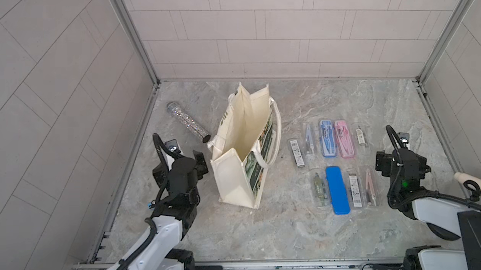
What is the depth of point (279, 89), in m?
1.184
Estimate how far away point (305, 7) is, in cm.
99.0
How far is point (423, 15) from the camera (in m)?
1.021
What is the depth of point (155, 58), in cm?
115.7
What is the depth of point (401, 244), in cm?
79.8
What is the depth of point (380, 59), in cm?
117.3
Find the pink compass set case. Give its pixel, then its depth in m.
(346, 147), 0.987 m
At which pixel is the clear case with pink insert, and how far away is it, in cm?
(371, 195), 87.8 cm
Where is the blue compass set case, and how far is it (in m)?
(328, 141), 1.005 m
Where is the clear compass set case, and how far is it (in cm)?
(360, 137), 100.6 cm
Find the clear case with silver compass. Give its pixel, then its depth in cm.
(311, 135), 101.6 cm
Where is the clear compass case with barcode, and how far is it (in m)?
(355, 181), 0.899 m
